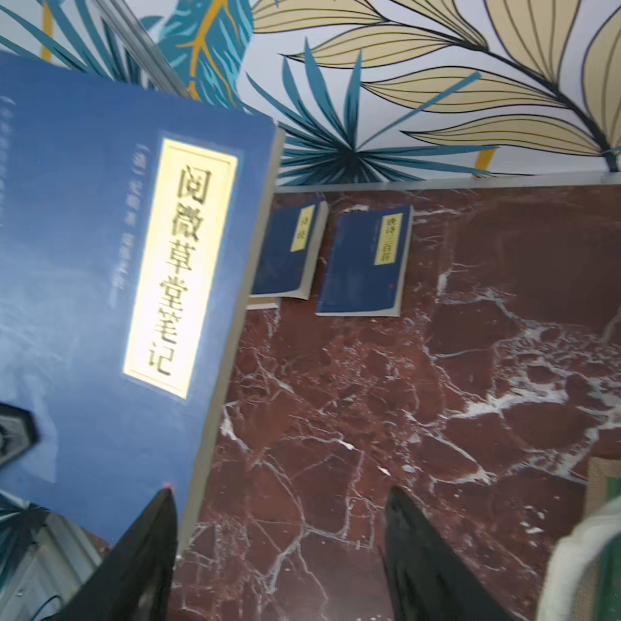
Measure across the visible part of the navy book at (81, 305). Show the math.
Actual size ≈ 18.5 cm
Edges: (37, 503), (132, 86)
Apparent size = √((132 - 37)² + (503 - 86)²) = 428 px
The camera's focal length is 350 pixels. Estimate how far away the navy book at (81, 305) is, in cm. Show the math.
Depth = focal length · actual size / apparent size = 350 · 18.5 / 428 = 15.1 cm
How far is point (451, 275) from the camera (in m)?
0.48
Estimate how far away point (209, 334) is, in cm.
14.1
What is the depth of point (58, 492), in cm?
16.9
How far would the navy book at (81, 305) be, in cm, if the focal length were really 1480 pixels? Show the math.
Depth = focal length · actual size / apparent size = 1480 · 18.5 / 428 = 64.0 cm
